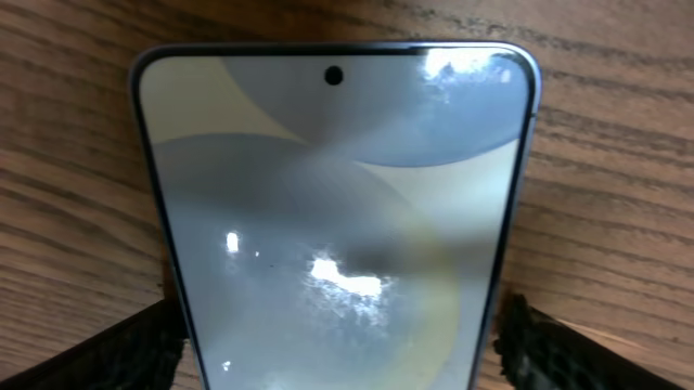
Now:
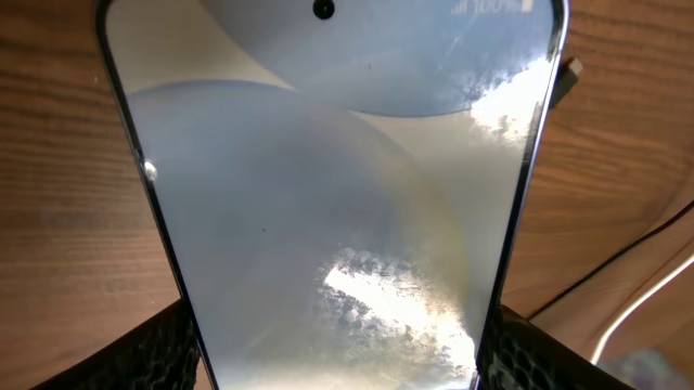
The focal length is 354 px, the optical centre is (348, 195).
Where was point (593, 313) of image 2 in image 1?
out of view
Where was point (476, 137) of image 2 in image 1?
moved
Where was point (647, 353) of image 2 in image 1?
out of view
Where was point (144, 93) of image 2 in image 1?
moved
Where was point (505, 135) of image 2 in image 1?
moved
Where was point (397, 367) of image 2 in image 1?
out of view
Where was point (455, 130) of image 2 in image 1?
moved
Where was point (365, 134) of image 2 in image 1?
moved
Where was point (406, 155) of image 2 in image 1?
moved
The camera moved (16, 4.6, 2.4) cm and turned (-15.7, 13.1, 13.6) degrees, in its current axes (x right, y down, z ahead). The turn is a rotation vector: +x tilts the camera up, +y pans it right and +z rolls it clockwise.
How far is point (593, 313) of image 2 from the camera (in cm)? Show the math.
In image 1: out of view, so can't triangulate
Depth ≈ 46.3 cm
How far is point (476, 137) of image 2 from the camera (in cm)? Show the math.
In image 1: it moved, so can't triangulate
Depth ≈ 6.4 cm
